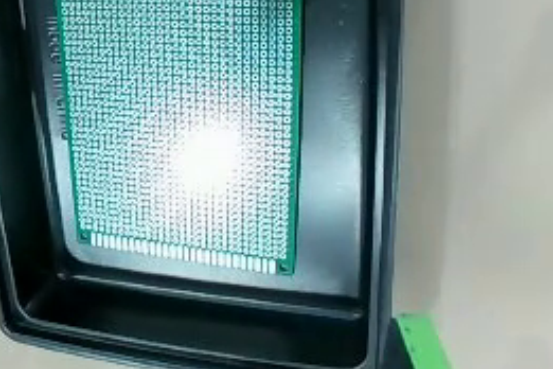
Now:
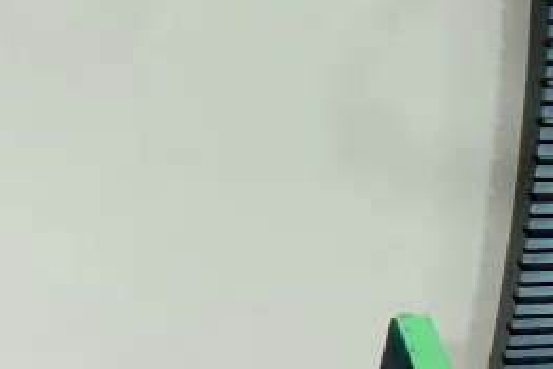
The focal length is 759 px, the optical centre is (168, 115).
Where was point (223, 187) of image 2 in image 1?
out of view
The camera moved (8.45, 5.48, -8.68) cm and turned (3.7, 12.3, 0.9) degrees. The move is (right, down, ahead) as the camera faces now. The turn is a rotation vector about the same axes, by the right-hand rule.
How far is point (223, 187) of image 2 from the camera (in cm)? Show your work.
In image 1: out of view, so can't triangulate
Depth ≈ 32.5 cm
